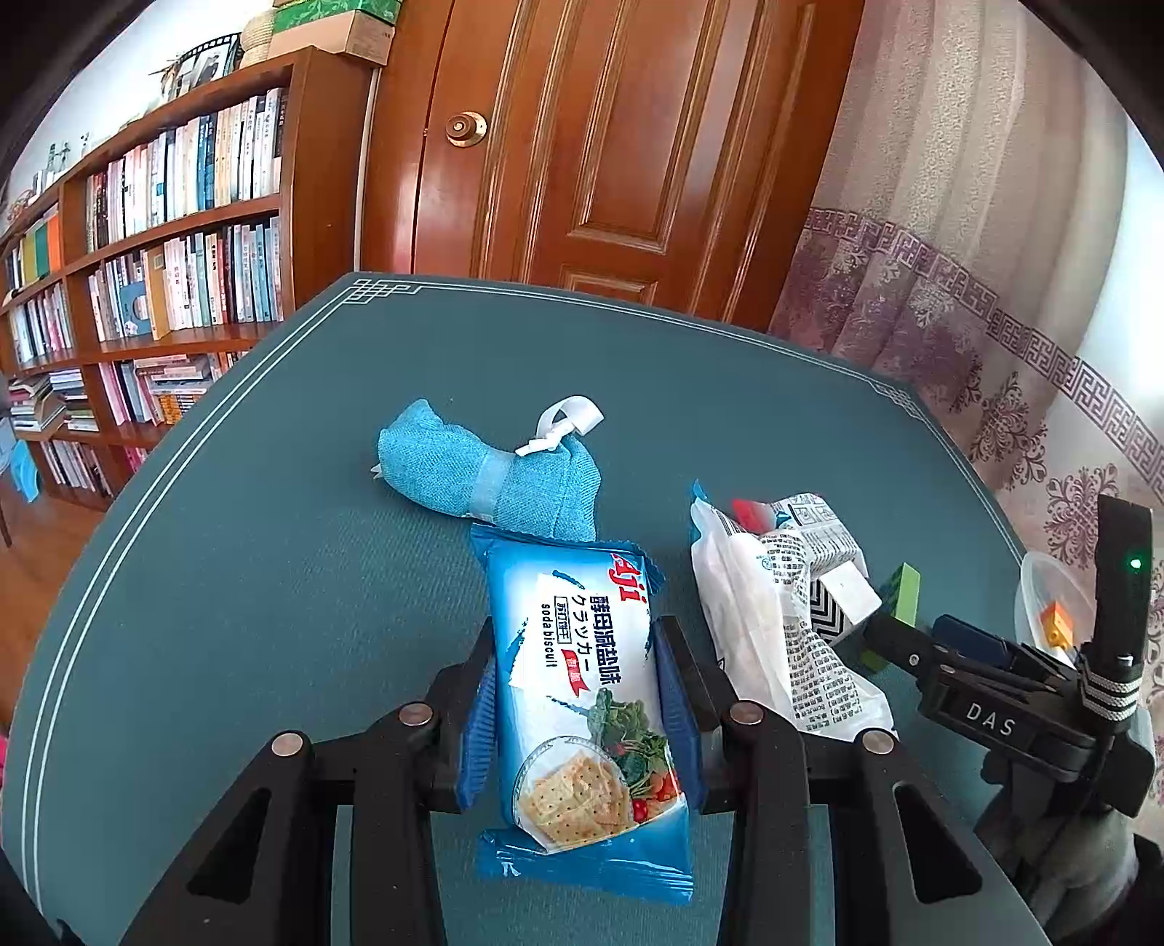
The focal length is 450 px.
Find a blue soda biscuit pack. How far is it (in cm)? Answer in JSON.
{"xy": [591, 793], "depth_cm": 8.5}
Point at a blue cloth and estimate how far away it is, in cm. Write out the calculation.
Location: (543, 494)
Endpoints: (378, 443), (596, 496)
Apparent span = √((596 - 378)² + (496 - 443)²) = 224 px
Physical span ≈ 9.8 cm
Distance from the camera = focal length × physical span / apparent span = 450 × 9.8 / 224 = 19.7 cm
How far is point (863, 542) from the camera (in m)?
0.256
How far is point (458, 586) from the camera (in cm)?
18.5
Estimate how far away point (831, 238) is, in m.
0.506
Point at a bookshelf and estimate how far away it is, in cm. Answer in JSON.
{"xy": [313, 182], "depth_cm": 46.4}
